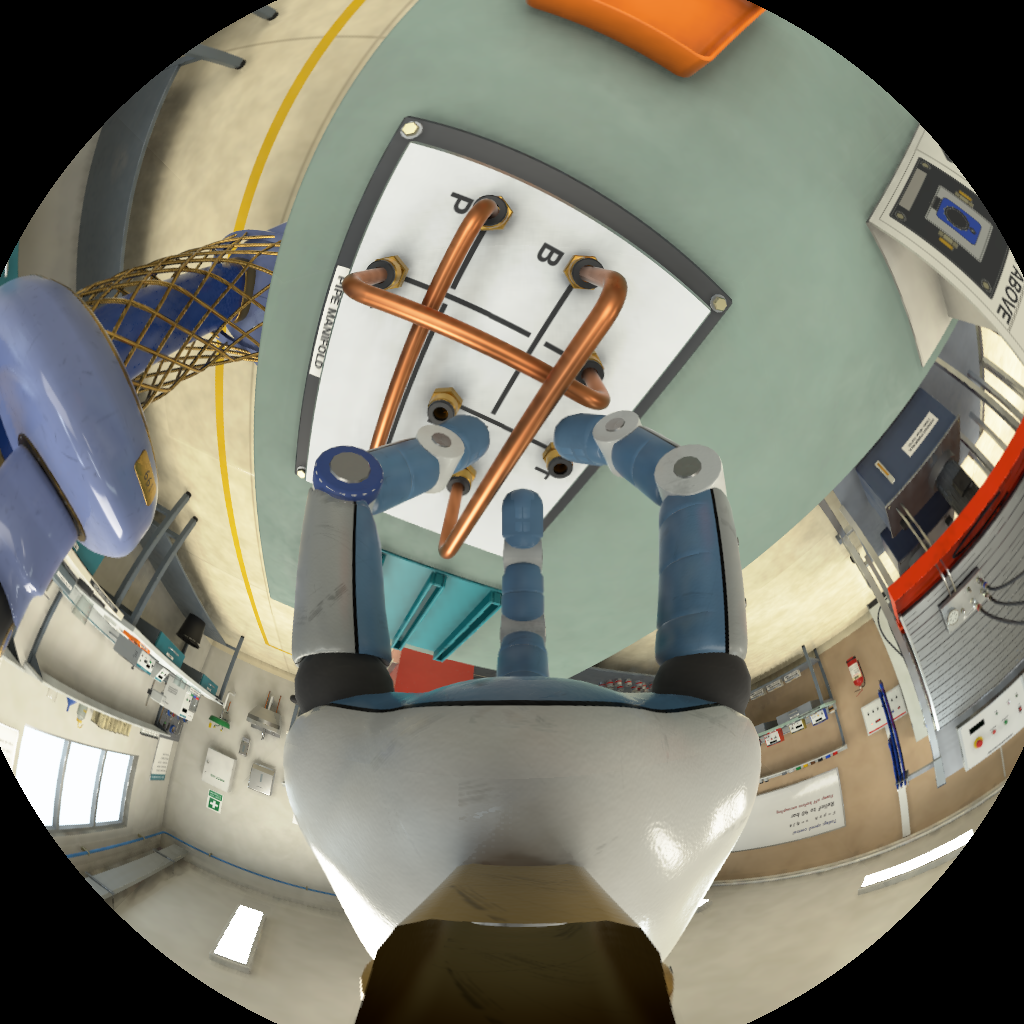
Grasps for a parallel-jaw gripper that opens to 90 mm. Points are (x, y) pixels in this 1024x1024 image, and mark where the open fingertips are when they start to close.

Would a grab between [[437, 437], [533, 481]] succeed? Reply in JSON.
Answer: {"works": true}

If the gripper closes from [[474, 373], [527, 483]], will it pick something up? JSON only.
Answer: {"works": true}

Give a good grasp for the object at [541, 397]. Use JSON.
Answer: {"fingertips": [[484, 397], [547, 425]]}

